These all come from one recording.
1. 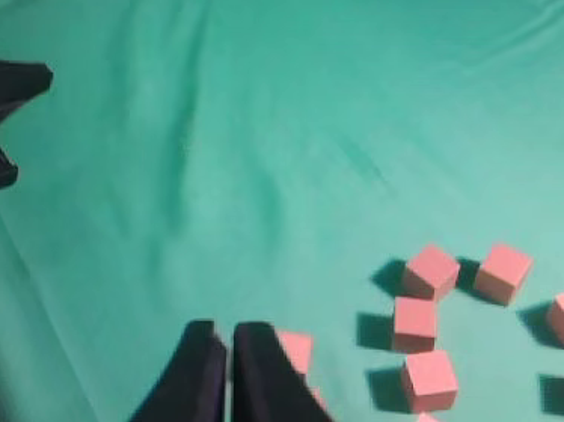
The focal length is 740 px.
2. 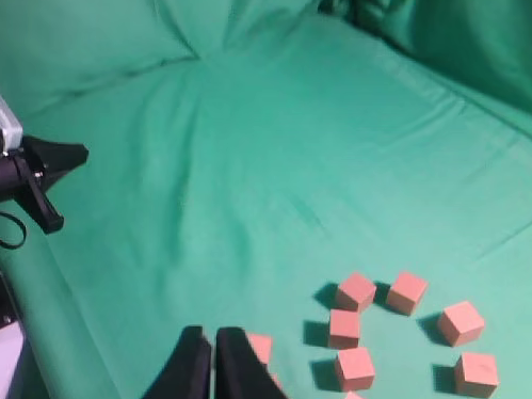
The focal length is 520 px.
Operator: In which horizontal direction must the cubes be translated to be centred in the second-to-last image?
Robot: left
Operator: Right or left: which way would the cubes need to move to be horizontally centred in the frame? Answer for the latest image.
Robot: left
